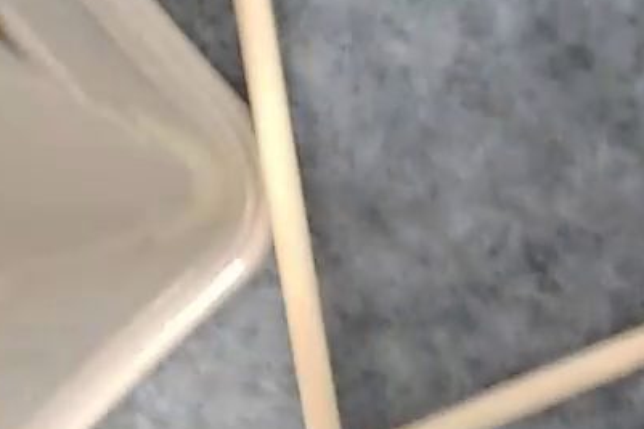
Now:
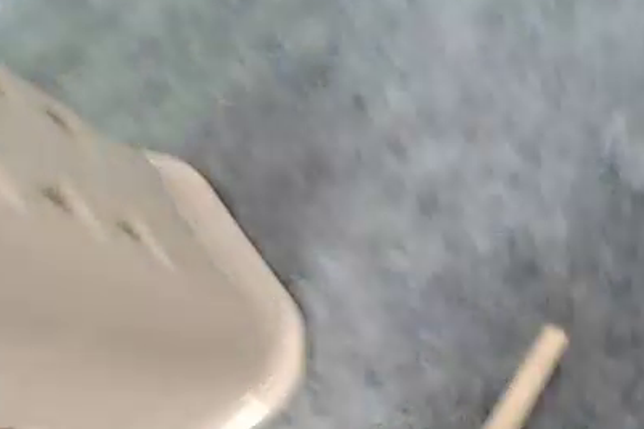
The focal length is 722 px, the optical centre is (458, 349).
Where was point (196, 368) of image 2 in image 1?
[144, 239]
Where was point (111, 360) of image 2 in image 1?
[17, 260]
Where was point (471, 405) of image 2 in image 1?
[508, 255]
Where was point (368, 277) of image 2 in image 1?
[356, 76]
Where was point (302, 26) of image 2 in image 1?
out of view
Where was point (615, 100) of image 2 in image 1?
out of view
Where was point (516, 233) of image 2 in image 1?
[564, 4]
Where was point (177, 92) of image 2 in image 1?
out of view
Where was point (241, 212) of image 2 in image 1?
out of view
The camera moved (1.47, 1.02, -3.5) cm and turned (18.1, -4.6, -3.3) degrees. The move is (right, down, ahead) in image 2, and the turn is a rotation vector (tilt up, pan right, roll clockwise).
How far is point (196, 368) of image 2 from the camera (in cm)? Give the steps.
Same point in image 1: (144, 239)
Lens distortion: small
Without the rotation = (144, 239) rotated by (-18.1, 4.6, 3.3) degrees = (212, 453)
Disparity in y = 453 - 368 = 85 px
Pixels from centre = 453 - 349 = 104 px
Depth = (focal length * move down - pixels from centre * move ahead) / disparity = (722 * 1.02 - 104 * (-3.5)) / 85 = (736.44 - (-364)) / 85 = 1100.44 / 85 = 12.9 cm
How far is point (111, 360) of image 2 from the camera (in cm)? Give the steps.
Same point in image 1: (17, 260)
Lens distortion: small
Without the rotation = (17, 260) rotated by (-18.1, 4.6, 3.3) degrees = (90, 466)
Disparity in y = 466 - 360 = 106 px
Pixels from centre = 466 - 349 = 117 px
Depth = (focal length * move down - pixels from centre * move ahead) / disparity = (722 * 1.02 - 117 * (-3.5)) / 106 = (736.44 - (-409.5)) / 106 = 1145.94 / 106 = 10.8 cm
